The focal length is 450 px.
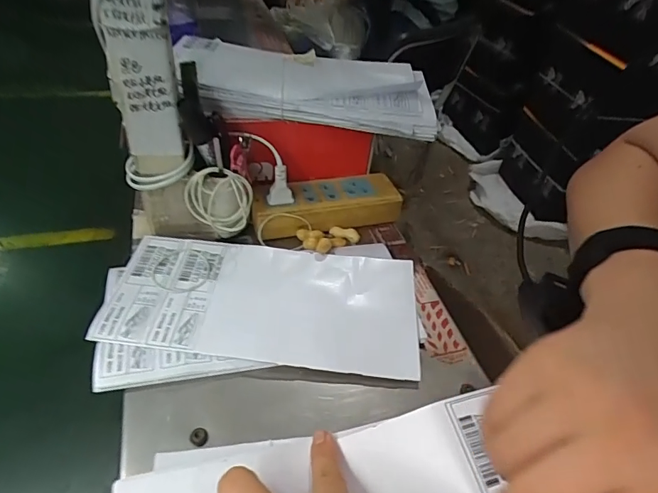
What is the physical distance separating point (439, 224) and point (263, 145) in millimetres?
1263

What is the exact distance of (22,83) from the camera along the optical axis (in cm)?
64.5

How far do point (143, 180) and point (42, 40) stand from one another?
35.5 centimetres

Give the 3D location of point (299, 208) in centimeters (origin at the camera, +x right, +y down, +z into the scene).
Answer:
(-2.9, -3.7, 44.3)

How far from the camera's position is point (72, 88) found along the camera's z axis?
0.647 meters

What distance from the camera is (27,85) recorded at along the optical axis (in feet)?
2.127

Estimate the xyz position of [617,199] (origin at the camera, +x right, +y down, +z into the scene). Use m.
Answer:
(0.199, -0.033, 0.313)

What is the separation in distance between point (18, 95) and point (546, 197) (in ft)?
5.054

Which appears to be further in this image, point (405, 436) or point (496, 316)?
point (496, 316)

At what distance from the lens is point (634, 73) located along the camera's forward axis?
1270 mm

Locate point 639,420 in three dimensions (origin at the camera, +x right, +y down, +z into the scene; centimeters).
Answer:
(10.8, 6.1, 15.8)

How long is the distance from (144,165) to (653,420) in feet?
1.245

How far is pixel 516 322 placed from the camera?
1.413 m

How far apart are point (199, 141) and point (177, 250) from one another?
10.1cm

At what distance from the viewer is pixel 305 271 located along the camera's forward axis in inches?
16.33

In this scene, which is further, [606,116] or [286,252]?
[606,116]

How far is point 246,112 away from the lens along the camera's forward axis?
43.2cm

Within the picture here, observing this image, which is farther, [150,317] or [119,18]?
[150,317]

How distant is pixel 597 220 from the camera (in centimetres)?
32.0

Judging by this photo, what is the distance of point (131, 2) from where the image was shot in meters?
0.309

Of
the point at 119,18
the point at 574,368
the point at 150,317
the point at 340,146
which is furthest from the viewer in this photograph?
the point at 340,146

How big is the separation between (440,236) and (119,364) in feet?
4.487

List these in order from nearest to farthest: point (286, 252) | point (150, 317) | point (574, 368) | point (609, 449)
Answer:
1. point (609, 449)
2. point (574, 368)
3. point (150, 317)
4. point (286, 252)
